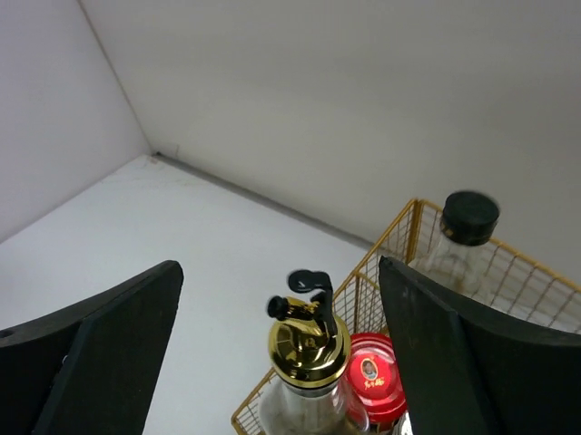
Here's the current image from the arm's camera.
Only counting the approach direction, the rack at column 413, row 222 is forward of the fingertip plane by 12.0 centimeters.
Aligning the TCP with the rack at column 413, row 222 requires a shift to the right.
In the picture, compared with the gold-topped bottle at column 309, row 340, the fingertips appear higher.
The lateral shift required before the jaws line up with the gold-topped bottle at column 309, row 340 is 1.2 centimeters right.
